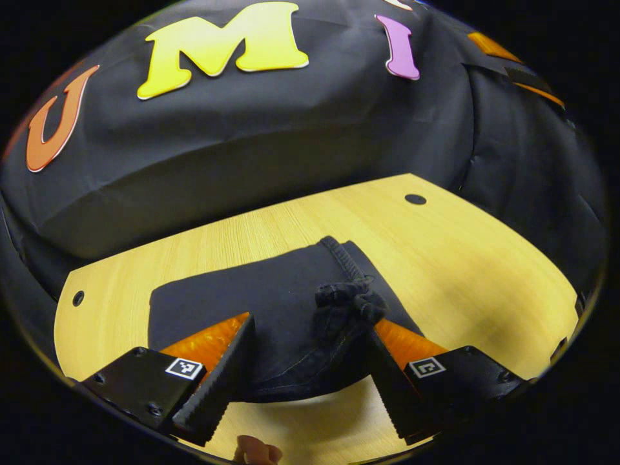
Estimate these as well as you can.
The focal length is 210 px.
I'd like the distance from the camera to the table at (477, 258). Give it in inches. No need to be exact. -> ~10 inches
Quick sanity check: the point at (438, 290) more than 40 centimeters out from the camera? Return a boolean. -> false
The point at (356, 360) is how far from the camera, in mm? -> ~124 millimeters
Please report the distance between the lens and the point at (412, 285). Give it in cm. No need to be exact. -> ~23 centimeters
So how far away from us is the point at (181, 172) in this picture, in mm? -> ~280 millimeters
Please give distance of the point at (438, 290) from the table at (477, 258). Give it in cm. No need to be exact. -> ~12 centimeters
